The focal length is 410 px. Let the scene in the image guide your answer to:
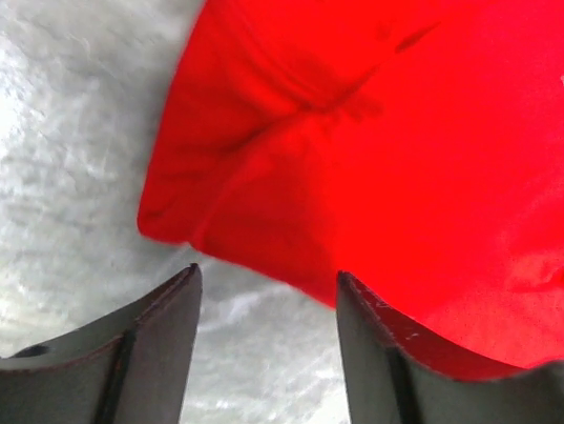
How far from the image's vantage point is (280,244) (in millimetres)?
157

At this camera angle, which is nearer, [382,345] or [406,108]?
[382,345]

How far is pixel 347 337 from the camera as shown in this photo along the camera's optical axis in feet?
0.413

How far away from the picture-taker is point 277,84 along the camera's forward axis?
0.131m

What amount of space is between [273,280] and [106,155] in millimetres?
85

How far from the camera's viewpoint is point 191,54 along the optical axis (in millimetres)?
123

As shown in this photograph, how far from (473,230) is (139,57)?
0.167 metres

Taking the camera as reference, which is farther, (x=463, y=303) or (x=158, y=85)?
(x=463, y=303)

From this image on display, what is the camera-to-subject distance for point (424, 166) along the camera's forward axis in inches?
6.76

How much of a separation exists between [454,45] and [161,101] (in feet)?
0.346

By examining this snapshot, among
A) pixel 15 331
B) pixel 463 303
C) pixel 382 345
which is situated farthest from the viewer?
pixel 463 303

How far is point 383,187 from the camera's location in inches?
6.57

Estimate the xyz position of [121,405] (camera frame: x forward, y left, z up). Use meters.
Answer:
(0.079, 0.032, -0.038)

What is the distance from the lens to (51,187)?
12.8 cm

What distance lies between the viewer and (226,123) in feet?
0.434

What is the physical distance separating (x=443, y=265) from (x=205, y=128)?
0.141 m

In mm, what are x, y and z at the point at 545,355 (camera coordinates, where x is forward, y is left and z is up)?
(283, -187, -101)

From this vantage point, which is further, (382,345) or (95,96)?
(95,96)

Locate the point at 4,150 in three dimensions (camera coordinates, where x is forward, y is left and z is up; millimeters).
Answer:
(119, 80, 18)

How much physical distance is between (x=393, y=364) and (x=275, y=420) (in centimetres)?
17.5

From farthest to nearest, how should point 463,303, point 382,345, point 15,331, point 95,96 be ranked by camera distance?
point 463,303, point 15,331, point 95,96, point 382,345

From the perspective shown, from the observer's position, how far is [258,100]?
5.17 inches

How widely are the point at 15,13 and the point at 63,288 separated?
0.086 meters
